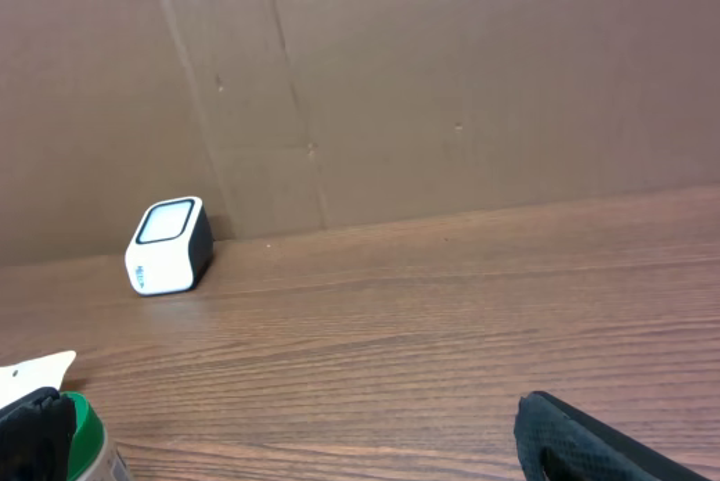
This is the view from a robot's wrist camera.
Prompt: From the wrist camera's view, on which side of the gripper, right or left, could another object sit while sharing the green lid's side? Format: JSON
Response: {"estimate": "left"}

Prompt: In the camera image, does the barcode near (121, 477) fail to be on the gripper's right? Format: JSON
Response: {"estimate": "yes"}

